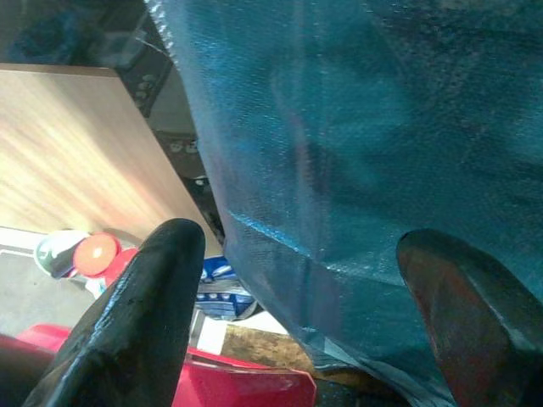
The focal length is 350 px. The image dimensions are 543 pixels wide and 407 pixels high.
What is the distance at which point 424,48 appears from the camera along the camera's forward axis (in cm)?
10.3

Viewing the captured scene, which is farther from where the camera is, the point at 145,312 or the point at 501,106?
the point at 501,106

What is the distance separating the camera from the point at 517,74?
10.1 cm

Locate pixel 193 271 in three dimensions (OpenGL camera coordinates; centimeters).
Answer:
(-2.0, -1.7, -8.6)

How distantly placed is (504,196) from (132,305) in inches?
5.58

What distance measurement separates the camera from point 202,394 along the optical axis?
0.28 meters

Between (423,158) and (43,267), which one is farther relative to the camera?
(43,267)

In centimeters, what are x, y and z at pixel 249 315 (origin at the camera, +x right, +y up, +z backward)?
(-5.9, -26.6, -83.0)

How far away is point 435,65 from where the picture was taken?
4.19 inches

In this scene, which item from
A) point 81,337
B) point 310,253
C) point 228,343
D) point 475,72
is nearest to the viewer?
point 81,337

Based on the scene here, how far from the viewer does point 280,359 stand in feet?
2.55

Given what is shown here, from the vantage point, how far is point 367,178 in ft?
0.51

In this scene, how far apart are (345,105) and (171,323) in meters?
0.10

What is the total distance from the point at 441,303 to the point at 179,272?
0.197 feet

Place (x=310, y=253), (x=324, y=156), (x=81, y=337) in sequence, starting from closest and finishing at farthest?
(x=81, y=337)
(x=324, y=156)
(x=310, y=253)

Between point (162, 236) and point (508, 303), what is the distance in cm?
7.2

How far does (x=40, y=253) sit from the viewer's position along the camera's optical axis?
853 millimetres

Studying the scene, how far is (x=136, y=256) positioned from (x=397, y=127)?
0.10 m

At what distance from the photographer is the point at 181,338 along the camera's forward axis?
8.0 centimetres

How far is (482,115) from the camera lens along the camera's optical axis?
0.379ft

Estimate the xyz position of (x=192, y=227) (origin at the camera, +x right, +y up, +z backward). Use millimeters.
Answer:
(-22, -6, -92)

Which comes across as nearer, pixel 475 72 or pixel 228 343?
pixel 475 72
